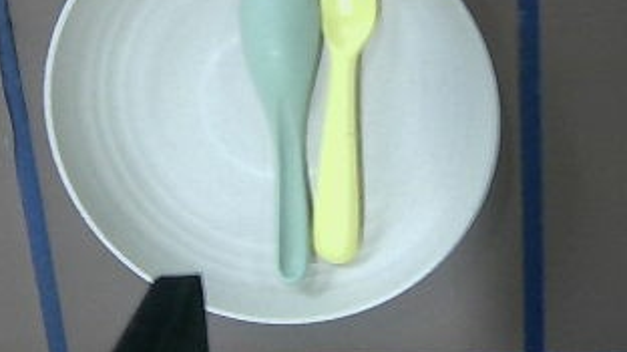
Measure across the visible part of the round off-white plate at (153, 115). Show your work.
Actual size ≈ 20.2 cm
Edge pixels: (67, 4), (479, 210)
Size in pixels = √((479 − 67)² + (210 − 4)²) = 461 px
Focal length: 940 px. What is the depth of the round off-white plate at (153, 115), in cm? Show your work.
Depth = focal length × actual size ÷ size in pixels = 940 × 20.2 ÷ 461 = 41.2 cm
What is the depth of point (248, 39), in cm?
41.4
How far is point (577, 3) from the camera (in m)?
0.42
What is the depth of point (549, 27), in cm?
42.5
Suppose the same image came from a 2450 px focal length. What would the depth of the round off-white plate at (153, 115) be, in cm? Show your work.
Depth = focal length × actual size ÷ size in pixels = 2450 × 20.2 ÷ 461 = 107.4 cm
